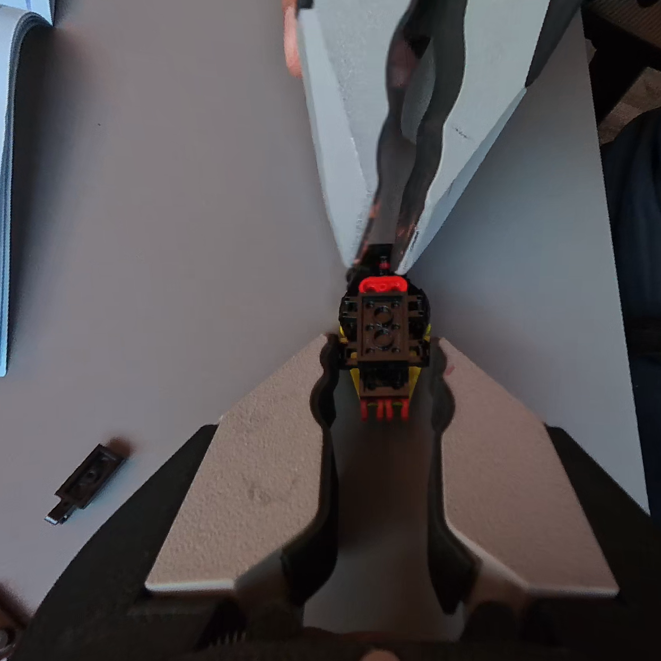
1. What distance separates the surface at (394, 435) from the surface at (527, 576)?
9.2 cm
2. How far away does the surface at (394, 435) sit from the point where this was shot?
14.9 cm
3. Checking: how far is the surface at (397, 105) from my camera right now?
20.6 cm
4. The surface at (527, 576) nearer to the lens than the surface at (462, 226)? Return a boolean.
True
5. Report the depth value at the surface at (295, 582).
6.7 cm
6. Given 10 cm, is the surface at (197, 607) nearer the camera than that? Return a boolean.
True
